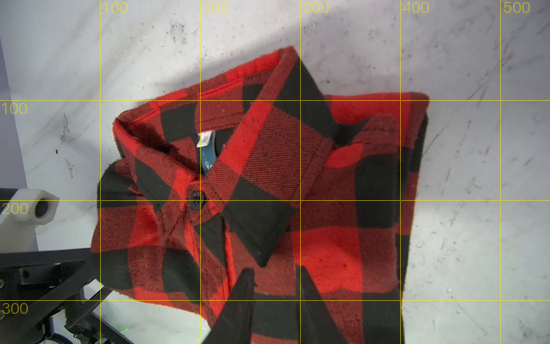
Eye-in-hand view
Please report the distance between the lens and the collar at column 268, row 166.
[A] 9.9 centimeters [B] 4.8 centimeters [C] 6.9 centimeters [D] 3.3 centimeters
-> A
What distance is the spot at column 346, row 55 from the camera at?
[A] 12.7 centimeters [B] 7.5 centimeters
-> A
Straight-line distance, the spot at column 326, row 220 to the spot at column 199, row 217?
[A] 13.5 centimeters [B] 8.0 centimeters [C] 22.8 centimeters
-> B
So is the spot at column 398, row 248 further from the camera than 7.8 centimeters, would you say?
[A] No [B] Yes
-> B
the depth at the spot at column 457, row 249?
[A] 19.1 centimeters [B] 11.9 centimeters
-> B
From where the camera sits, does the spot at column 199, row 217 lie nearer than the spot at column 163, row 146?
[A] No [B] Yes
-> B
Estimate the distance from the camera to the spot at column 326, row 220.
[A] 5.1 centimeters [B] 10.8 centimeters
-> B
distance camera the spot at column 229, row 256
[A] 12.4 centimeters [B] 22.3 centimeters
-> A
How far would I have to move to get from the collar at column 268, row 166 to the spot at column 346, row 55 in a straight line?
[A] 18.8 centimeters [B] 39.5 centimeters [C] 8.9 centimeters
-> C
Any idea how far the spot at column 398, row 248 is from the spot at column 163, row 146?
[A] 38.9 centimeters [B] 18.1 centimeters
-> B
